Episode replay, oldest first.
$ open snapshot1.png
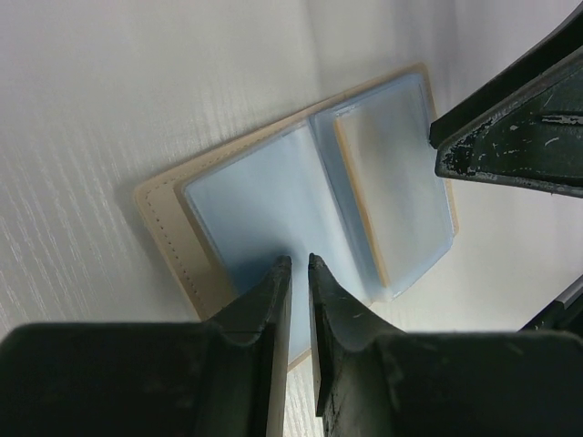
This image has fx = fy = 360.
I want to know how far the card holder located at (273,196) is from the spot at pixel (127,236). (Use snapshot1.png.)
distance from the card holder located at (273,196) to the spot at pixel (127,236) is roughly 5.5 centimeters
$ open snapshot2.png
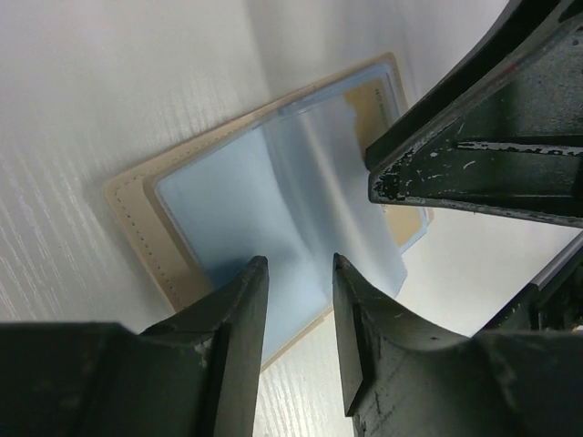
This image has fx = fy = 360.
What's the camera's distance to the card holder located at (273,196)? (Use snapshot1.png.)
The card holder located at (273,196) has a depth from the camera of 14.3 centimeters.
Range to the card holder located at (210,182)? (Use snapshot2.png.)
Relative to the camera, the card holder located at (210,182) sits at a depth of 13.9 centimeters.
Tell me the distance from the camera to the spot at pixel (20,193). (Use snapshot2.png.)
Relative to the camera, the spot at pixel (20,193) sits at a depth of 10.5 centimeters.
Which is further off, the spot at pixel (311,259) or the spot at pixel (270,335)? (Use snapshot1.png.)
Between the spot at pixel (270,335) and the spot at pixel (311,259), the one that lies farther from the camera is the spot at pixel (311,259).
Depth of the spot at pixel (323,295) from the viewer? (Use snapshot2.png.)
The camera sees the spot at pixel (323,295) at a depth of 17.4 centimeters.
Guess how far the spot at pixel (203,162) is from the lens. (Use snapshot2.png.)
The estimated depth of the spot at pixel (203,162) from the camera is 13.7 centimeters.
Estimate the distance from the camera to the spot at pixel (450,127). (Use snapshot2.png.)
The spot at pixel (450,127) has a depth from the camera of 12.0 centimeters.
